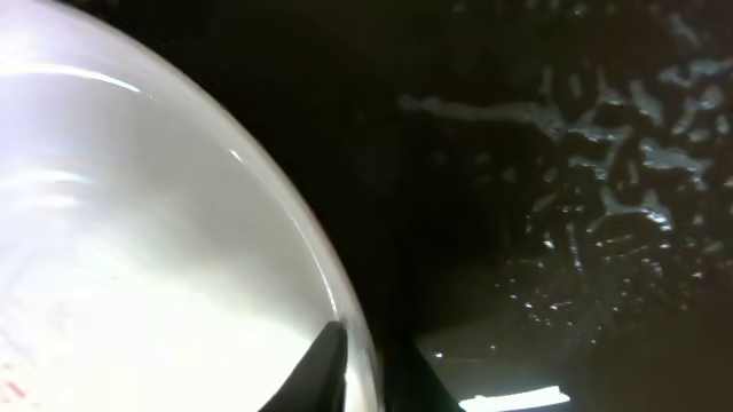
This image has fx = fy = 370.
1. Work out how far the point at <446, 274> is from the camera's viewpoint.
9.0cm
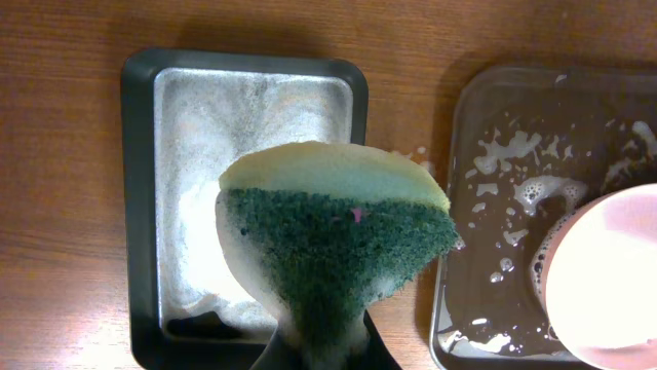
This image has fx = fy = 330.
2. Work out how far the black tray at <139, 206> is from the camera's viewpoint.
27.8cm
